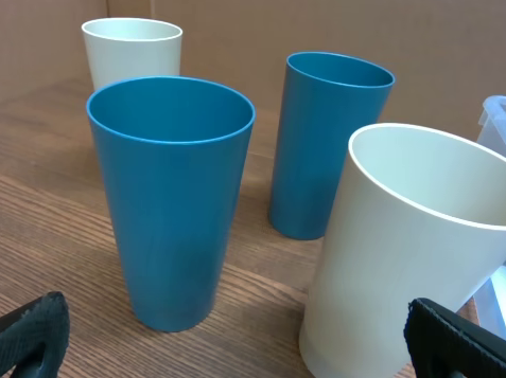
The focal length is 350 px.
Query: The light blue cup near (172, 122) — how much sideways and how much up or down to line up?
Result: 47 millimeters left and 9 millimeters up in the gripper's frame.
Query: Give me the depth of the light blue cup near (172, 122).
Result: It's about 236 millimeters away.
